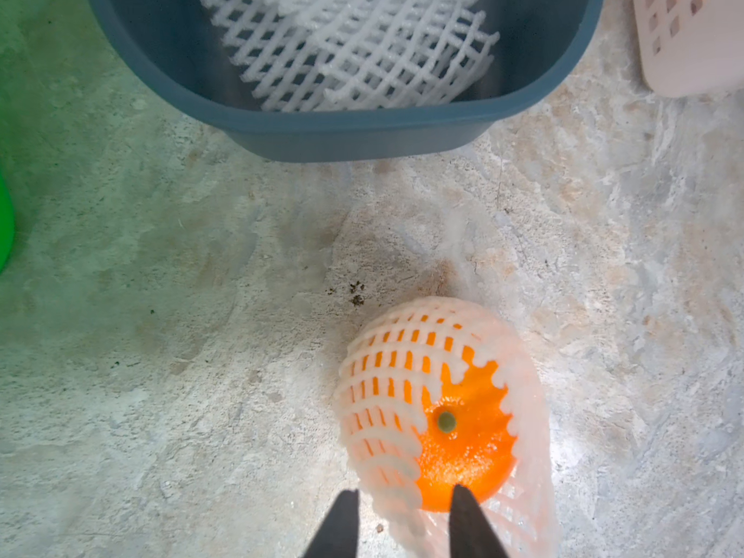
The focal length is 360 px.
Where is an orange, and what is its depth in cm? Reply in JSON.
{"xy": [468, 442], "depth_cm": 12.0}
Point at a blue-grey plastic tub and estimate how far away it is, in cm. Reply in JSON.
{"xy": [541, 2], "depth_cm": 14.6}
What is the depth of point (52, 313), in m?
0.16
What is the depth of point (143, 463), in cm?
16.3
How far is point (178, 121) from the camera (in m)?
0.16
